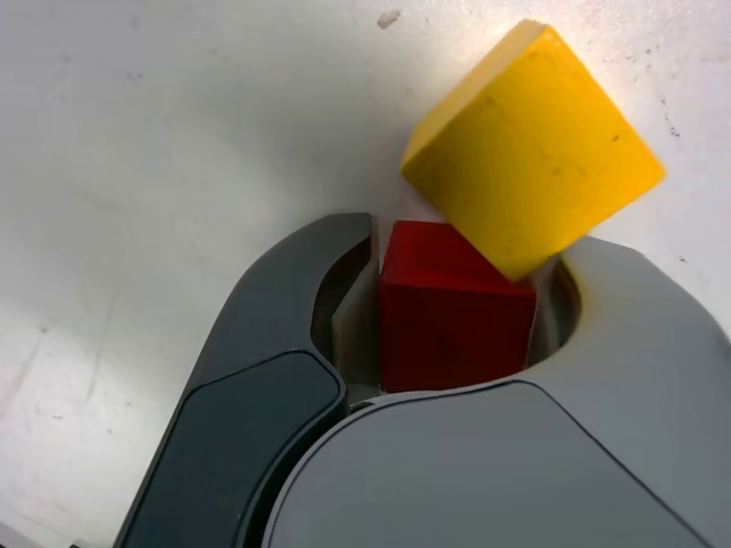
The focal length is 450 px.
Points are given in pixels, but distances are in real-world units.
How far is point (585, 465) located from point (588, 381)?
14 mm

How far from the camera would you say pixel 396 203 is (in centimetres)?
13.6

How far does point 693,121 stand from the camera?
0.379 ft

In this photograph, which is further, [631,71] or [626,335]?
[631,71]

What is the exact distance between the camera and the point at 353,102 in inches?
4.95

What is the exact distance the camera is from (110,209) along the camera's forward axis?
0.155 metres

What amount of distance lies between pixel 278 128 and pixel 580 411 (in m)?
0.109

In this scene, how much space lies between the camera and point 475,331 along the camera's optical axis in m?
0.105

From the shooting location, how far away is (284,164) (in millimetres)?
136

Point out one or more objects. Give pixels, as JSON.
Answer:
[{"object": "red cube", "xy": [451, 325]}]

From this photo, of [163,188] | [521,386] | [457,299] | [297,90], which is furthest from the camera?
[163,188]

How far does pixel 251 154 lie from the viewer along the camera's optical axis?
5.36 inches

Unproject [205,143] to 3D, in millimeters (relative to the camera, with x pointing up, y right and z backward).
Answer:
(41, -48, -137)

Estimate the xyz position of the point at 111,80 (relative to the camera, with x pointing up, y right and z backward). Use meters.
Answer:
(0.059, -0.076, -0.133)

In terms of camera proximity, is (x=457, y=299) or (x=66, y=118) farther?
(x=66, y=118)

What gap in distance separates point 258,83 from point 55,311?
134 millimetres

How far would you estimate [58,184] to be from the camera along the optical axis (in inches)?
6.04

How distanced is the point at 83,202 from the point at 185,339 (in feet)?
0.208
